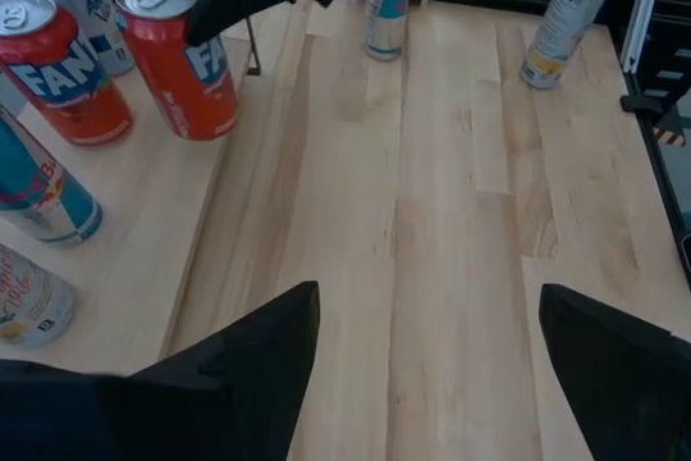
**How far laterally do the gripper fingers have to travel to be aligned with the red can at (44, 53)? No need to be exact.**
28 centimeters to the left

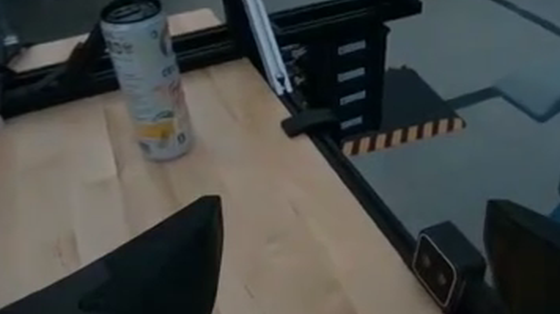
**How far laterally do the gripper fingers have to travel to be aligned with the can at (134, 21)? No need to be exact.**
17 centimeters to the left

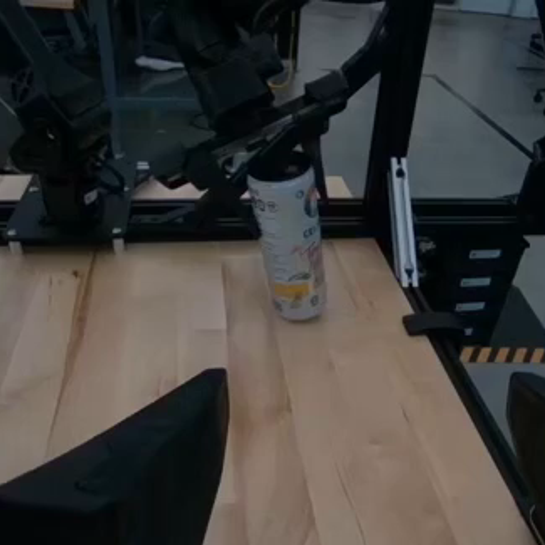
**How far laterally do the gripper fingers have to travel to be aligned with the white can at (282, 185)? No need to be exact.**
5 centimeters to the left

